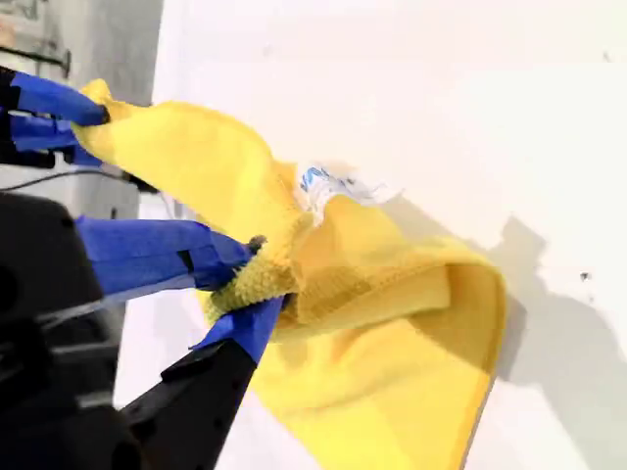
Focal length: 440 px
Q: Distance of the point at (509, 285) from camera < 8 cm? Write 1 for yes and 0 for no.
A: 0
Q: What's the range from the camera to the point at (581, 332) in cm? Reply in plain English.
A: The camera depth at the point at (581, 332) is 16.9 cm.
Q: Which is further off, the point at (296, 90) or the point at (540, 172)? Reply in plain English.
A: Out of the point at (296, 90) and the point at (540, 172), the one further from the camera is the point at (296, 90).
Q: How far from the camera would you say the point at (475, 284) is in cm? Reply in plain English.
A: The depth of the point at (475, 284) is 19.1 cm.
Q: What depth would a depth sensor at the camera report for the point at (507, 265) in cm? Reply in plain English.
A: Along the camera's viewing axis, the point at (507, 265) is 19.2 cm out.
